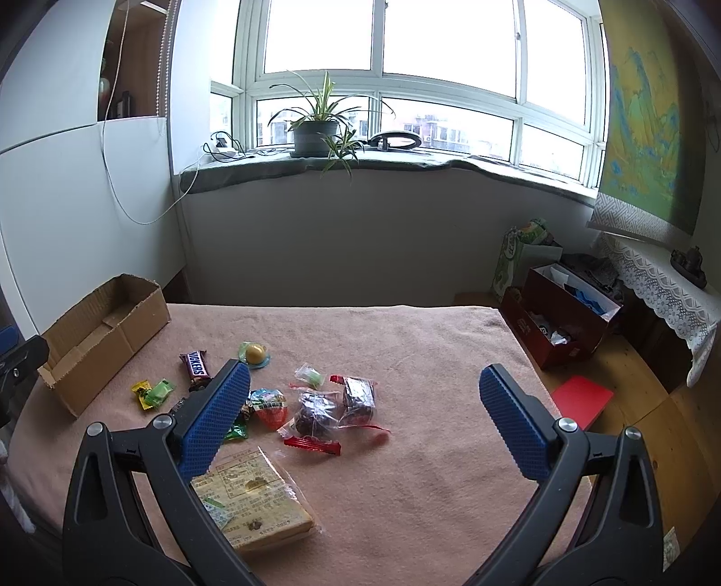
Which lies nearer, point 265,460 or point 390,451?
point 265,460

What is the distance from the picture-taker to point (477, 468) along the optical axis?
209 millimetres

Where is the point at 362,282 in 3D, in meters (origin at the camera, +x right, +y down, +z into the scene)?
(0.000, -0.007, 0.907)

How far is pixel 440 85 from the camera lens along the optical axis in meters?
1.195

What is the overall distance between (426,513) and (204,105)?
1255mm

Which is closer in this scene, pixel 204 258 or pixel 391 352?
pixel 391 352

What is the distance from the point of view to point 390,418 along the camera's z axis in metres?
0.270

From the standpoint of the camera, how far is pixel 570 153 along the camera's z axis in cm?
138.1

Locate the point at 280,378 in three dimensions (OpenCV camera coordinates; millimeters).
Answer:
(-98, 113, 311)

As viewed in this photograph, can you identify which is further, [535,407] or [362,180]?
[362,180]

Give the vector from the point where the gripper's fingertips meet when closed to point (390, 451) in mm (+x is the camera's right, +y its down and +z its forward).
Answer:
(26, 125, 105)

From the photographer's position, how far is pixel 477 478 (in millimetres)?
200

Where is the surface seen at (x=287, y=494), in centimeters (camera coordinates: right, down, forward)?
(-5.7, 16.0, 16.2)

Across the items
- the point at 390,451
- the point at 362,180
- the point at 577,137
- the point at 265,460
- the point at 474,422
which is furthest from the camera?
the point at 577,137

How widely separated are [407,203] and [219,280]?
67.0 cm

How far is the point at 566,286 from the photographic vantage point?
0.689 meters

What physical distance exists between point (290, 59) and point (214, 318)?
57.55 inches

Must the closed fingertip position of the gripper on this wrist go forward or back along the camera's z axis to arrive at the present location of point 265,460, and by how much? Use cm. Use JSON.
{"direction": "forward", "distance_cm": 5.4}

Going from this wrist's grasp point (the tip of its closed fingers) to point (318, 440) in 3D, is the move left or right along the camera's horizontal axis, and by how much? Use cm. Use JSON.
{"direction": "left", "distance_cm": 4.3}

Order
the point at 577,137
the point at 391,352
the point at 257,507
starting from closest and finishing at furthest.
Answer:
the point at 257,507
the point at 391,352
the point at 577,137

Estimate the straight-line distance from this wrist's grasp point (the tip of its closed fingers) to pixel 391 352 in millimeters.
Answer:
238

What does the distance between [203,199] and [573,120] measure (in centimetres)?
219.3

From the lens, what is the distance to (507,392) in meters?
0.081

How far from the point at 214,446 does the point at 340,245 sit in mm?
787

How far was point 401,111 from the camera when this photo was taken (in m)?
1.299

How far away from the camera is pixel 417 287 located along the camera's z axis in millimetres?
937

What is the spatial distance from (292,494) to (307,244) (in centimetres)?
73.2
